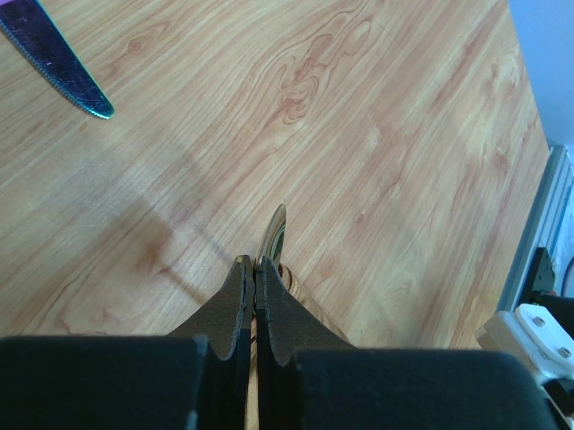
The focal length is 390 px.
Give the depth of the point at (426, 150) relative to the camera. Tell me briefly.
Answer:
Estimated at 369 mm.
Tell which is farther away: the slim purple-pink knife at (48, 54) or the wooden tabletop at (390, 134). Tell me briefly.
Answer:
My answer is the wooden tabletop.
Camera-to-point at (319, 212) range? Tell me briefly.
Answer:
The point at (319, 212) sits about 269 mm away.
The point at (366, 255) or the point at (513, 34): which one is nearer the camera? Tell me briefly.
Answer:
It looks like the point at (366, 255) is nearer.
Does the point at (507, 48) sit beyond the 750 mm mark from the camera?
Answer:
No
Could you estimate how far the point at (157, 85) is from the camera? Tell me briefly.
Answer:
189 mm.
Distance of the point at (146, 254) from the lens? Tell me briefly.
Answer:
Its depth is about 184 mm.
